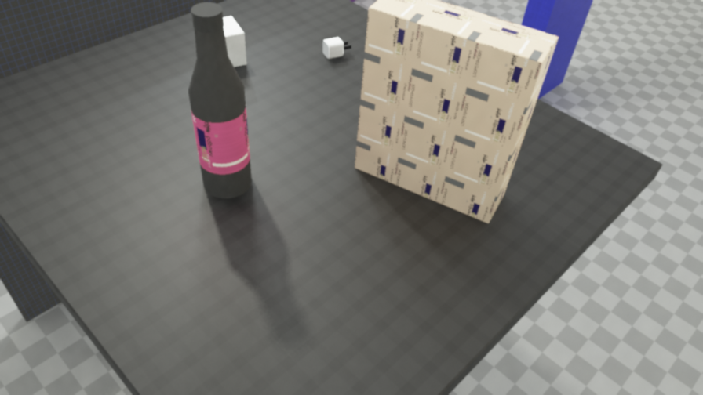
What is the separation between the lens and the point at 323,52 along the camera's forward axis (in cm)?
95.4

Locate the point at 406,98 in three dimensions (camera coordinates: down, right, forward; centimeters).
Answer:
(-11.1, 6.1, 65.1)

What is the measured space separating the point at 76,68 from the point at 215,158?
0.376 metres

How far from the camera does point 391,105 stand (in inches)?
26.28

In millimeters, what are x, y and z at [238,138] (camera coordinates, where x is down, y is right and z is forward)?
(-67, -128, 654)

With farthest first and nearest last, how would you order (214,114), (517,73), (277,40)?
(277,40) → (214,114) → (517,73)

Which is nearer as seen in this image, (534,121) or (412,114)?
(412,114)

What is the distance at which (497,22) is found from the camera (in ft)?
1.960

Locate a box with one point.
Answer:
(447, 100)

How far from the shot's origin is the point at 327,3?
42.69 inches

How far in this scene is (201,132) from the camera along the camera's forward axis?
642 millimetres

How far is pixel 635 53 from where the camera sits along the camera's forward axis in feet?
7.866

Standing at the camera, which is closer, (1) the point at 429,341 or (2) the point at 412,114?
(1) the point at 429,341

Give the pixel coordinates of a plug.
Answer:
(334, 47)

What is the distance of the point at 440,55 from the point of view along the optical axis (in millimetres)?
596

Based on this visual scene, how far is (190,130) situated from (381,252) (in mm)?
328

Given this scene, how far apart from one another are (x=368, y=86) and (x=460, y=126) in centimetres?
11.6

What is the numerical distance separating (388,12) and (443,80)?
91 mm

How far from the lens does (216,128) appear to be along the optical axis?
63.2 cm

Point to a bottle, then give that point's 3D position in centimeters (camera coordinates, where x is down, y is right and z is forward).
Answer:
(218, 108), at (-9.4, -14.1, 61.4)
